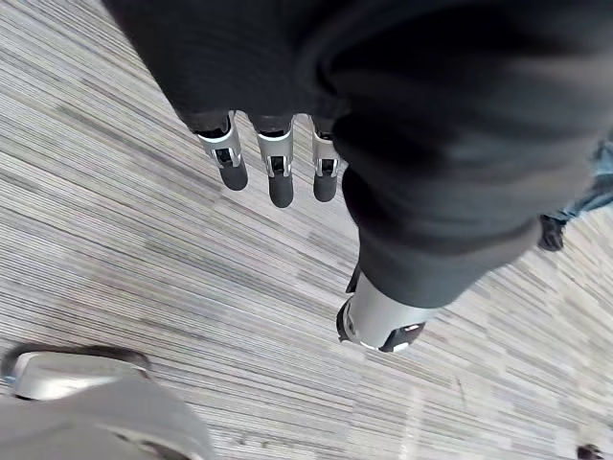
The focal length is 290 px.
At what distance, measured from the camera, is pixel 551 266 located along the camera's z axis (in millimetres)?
1177

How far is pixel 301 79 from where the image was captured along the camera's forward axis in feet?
0.224

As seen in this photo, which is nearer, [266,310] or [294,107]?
[294,107]

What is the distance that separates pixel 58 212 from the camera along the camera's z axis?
1.537ft

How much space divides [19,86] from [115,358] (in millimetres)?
466

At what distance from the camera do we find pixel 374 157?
0.213ft

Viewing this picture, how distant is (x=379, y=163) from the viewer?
64mm

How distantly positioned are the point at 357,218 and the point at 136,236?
0.542 m

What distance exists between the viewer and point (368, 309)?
10.6 centimetres

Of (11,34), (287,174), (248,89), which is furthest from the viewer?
(11,34)

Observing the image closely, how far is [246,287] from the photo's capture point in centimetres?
59.1

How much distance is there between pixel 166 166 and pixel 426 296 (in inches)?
22.70

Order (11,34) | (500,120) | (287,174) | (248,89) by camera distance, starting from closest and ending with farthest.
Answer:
(500,120), (248,89), (287,174), (11,34)

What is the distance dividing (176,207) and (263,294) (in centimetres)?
24.1

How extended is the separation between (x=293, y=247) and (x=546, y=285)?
3.545ft

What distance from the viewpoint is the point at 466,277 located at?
0.079 m

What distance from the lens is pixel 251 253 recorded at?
60.4 centimetres

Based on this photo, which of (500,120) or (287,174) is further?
(287,174)

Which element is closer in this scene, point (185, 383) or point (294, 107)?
point (294, 107)

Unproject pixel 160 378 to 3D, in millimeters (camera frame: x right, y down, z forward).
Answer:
(-262, 236, 494)

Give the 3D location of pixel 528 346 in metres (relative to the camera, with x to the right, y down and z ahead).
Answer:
(0.739, 0.371, 1.004)

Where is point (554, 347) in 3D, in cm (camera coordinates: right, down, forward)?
(89.2, 40.3, 107.9)

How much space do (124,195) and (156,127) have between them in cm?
14.1
